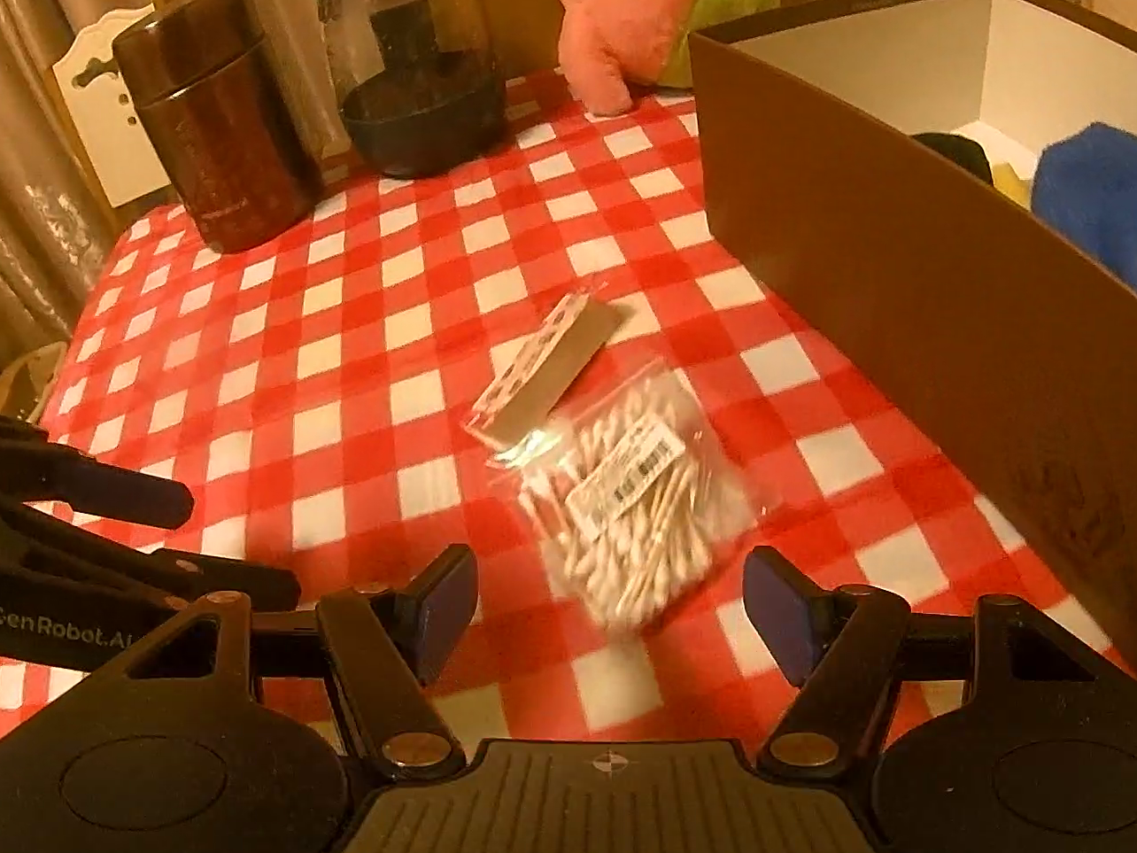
Where in the image do you see the dark brown canister, and how far from the camera (in cm)? If something is missing from the image, reply "missing".
Answer:
column 213, row 114, 35.7 cm
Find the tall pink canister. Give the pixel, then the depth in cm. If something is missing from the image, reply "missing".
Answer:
missing
